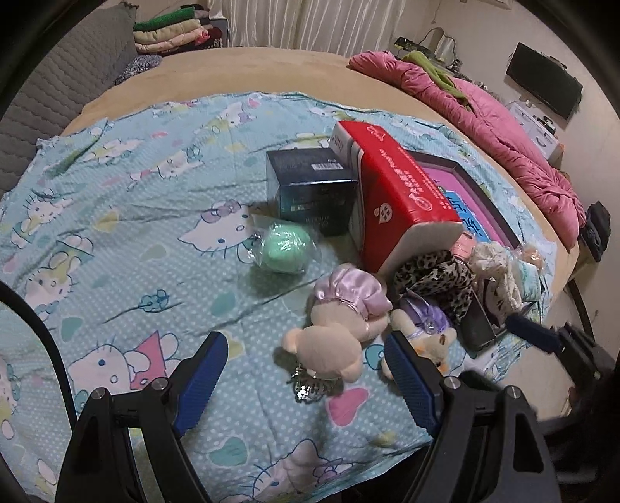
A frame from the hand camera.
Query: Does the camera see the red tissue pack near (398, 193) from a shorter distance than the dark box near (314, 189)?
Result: yes
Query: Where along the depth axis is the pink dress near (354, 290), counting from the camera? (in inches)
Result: roughly 7.1 inches
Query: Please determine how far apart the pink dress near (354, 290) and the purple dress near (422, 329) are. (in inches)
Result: roughly 2.8 inches
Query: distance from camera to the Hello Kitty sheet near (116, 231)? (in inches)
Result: roughly 7.8 inches
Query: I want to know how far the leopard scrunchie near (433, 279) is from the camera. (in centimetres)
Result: roughly 18.2 centimetres
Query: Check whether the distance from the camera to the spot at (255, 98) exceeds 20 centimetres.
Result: yes
